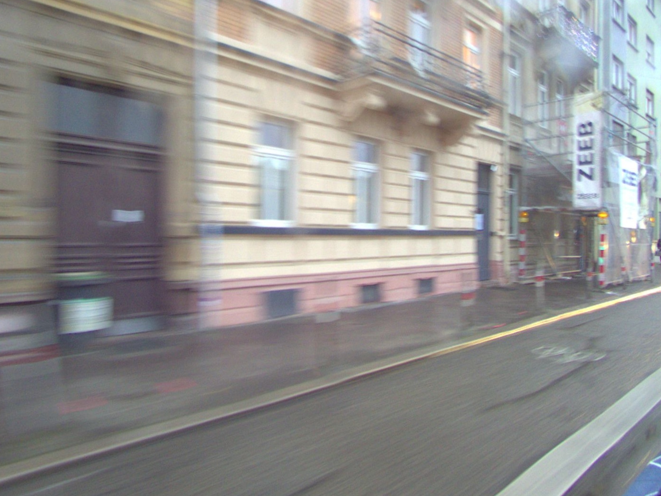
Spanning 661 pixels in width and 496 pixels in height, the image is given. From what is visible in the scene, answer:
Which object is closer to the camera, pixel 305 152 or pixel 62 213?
pixel 62 213

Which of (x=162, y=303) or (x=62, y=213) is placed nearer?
(x=62, y=213)

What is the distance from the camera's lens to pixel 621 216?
1374 cm

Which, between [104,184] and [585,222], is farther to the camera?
[585,222]

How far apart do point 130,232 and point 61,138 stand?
151 cm

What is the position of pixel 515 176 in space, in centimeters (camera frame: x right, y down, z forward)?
(590, -222, 1567)

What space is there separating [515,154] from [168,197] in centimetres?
1126

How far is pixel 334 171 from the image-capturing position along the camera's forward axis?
905cm

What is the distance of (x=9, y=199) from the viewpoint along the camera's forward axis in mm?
5143

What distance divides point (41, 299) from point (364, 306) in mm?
5739

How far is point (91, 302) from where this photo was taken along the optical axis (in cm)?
544

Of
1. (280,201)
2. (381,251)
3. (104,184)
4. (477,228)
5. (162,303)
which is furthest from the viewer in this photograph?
(477,228)

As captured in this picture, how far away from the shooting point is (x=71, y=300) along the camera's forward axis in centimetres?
529

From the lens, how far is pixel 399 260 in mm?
10651

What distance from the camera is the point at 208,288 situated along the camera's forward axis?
7013 mm

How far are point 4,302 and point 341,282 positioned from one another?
5666 millimetres

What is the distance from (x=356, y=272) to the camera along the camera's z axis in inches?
376

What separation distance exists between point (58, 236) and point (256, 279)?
3.09 metres

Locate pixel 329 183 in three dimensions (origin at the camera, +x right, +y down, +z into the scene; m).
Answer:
(-0.03, -1.19, 8.98)

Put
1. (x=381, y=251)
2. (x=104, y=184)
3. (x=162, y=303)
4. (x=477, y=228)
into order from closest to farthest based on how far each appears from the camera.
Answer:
(x=104, y=184) → (x=162, y=303) → (x=381, y=251) → (x=477, y=228)

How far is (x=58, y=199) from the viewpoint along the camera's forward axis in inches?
227

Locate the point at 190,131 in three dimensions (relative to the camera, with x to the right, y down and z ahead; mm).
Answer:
(-2081, -1666, 6819)

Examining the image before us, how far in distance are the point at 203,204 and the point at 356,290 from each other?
3.78 meters
